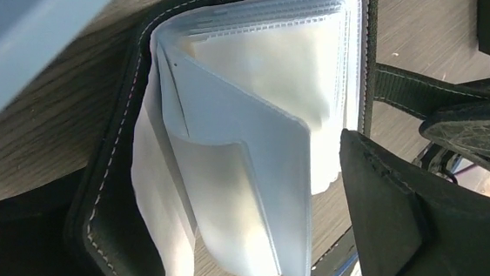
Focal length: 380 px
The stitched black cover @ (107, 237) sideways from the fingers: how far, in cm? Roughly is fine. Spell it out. Left three centimetres.
